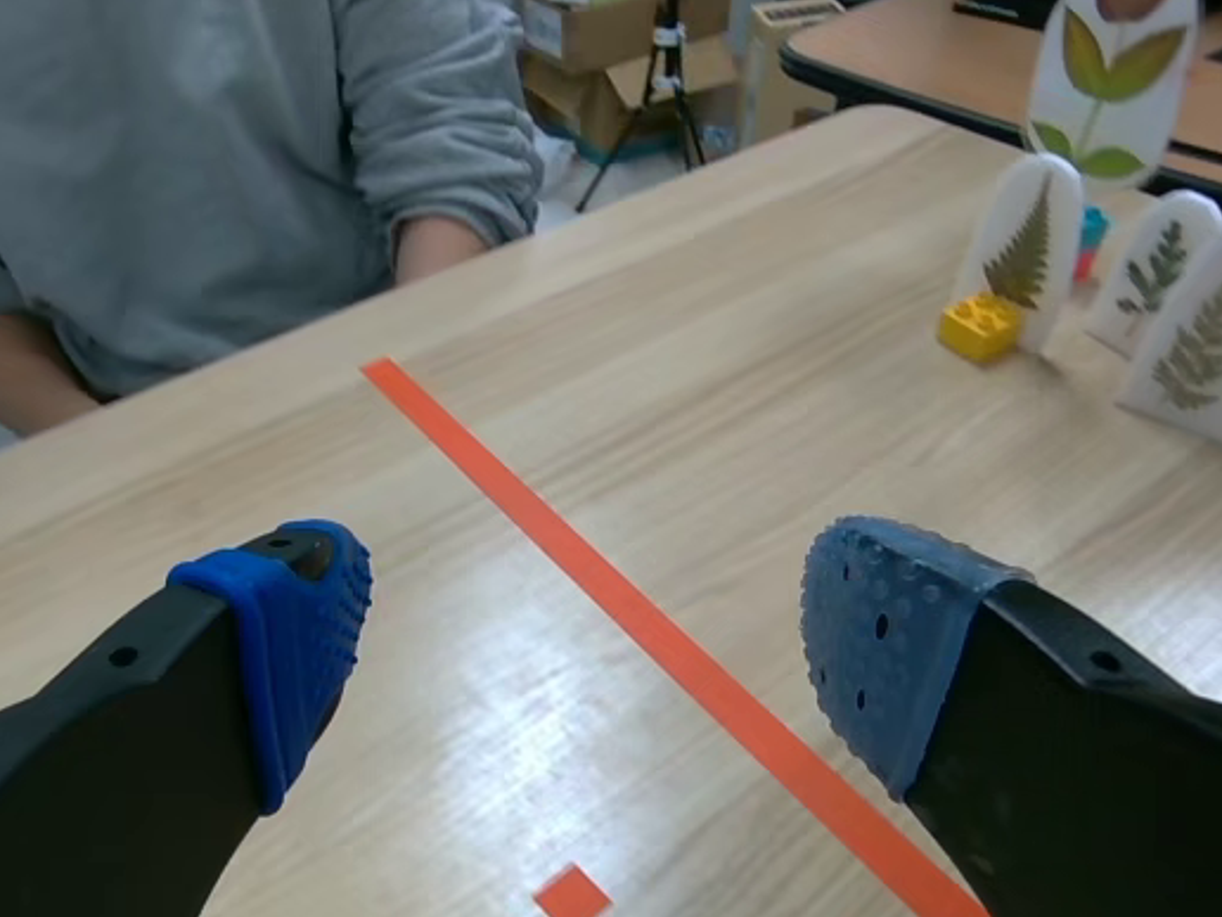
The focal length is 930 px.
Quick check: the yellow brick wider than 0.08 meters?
no
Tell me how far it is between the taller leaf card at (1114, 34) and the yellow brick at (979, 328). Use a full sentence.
Going straight from the taller leaf card to the yellow brick covers 0.166 meters.
